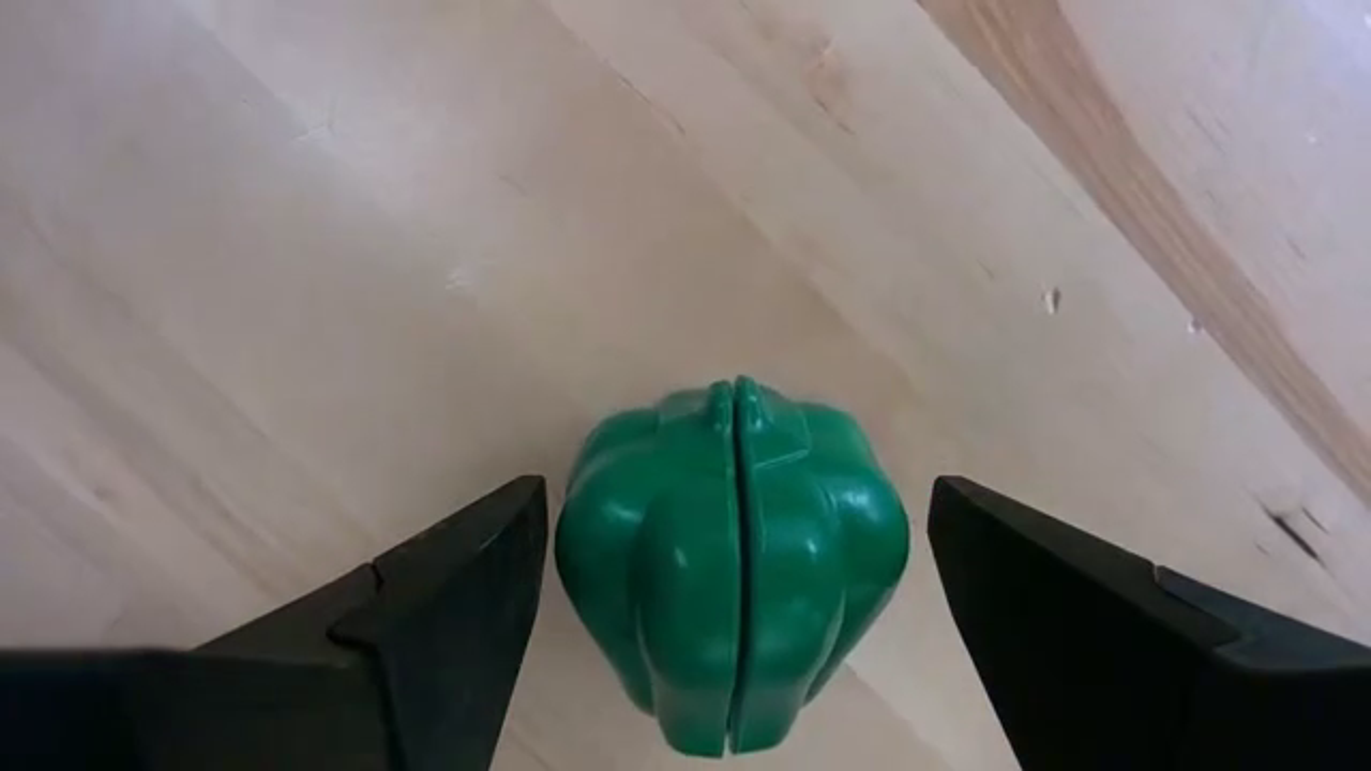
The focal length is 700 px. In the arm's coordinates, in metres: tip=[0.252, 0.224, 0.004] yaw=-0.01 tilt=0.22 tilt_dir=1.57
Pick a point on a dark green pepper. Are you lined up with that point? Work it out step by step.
Dark green pepper: pixel (731, 562)
Going straight down, the gripper lands at: (754, 512)
Gap right in the image ≈ -0.005 m
Gap up in the image ≈ 0.001 m
Image right, in the arm's axes = (cos(yaw), sin(yaw)) = (cos(-0.01), sin(-0.01)) = (1.000, -0.010)
Image up, in the arm's axes = (-sin(yaw), cos(yaw)) = (0.010, 1.000)
Move = gap right * image right + gap up * image up = -0.005 * (1.000, -0.010) + 0.001 * (0.010, 1.000) = (-0.005, 0.001) m
Goal = tip + move = (0.252, 0.224) + (-0.005, 0.001) = (0.247, 0.225) m
Distance to move = sqrt((-0.005)^2 + 0.001^2) = 0.005 m
Lined up (within 0.02 m)? 0.005 < 0.02, so yes
